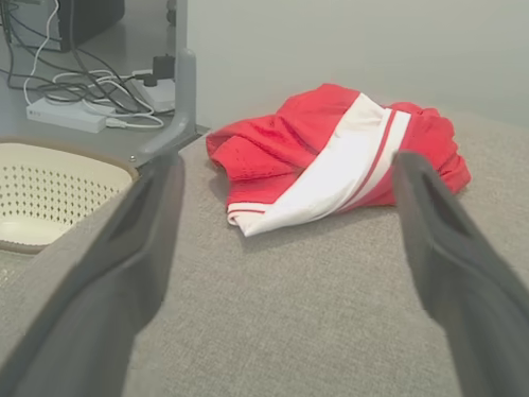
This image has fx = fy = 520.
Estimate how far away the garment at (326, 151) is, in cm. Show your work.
Real size ≈ 16.5 cm
Opposite edges: (226, 172), (452, 125)
Apparent size = √((452 − 226)² + (172 − 125)²) = 231 px
Distance from the camera = focal length × real size ÷ apparent size = 520 × 16.5 ÷ 231 = 37.1 cm
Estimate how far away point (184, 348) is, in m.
0.265
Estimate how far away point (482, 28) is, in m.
0.802
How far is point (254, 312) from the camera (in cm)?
28.3
